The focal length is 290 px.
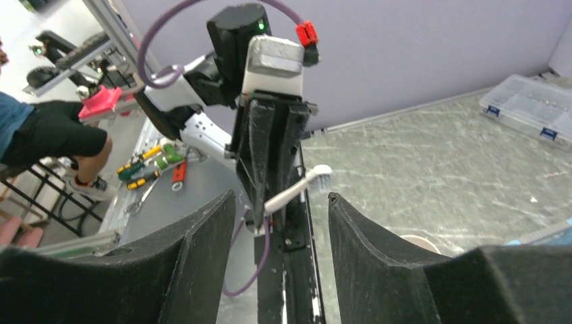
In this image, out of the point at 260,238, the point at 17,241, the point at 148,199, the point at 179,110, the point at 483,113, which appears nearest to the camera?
the point at 179,110

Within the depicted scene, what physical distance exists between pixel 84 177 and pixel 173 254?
202.4 cm

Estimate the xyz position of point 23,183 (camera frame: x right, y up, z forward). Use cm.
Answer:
(-181.5, -15.3, 196.0)

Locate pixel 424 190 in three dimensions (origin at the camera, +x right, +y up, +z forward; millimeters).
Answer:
(289, -65, 633)

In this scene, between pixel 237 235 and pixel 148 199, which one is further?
pixel 148 199

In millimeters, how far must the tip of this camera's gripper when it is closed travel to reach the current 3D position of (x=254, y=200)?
162

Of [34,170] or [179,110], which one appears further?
[34,170]

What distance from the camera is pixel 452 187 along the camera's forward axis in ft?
2.035

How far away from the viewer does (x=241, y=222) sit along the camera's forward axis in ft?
2.283

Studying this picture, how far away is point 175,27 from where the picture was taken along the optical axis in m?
0.653

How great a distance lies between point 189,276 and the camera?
0.083 meters

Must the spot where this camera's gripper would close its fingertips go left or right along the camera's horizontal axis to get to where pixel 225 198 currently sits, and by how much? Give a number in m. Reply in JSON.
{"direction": "left", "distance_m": 0.023}

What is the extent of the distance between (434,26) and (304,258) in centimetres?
61.6

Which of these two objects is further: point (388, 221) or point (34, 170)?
point (34, 170)

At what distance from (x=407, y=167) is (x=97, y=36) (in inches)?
37.37

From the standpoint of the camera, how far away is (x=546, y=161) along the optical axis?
23.76 inches

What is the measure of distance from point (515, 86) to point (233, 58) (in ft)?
2.381

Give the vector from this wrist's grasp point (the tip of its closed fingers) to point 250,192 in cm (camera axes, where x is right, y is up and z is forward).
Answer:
(-3.8, -1.5, 16.9)

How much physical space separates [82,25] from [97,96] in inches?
109.94

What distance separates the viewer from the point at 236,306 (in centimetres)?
56.8

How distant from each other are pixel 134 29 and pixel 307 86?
1.410 ft

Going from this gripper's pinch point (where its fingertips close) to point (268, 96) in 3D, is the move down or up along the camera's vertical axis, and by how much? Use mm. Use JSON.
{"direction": "up", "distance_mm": 80}

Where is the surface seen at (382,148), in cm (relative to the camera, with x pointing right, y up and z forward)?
(23.1, 3.0, 74.3)

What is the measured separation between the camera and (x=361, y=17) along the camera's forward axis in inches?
26.28

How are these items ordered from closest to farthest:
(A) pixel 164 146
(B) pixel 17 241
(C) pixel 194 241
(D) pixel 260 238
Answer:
(C) pixel 194 241 → (D) pixel 260 238 → (A) pixel 164 146 → (B) pixel 17 241

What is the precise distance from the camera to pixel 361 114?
34.21 inches

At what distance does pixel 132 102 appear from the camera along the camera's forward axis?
1250mm
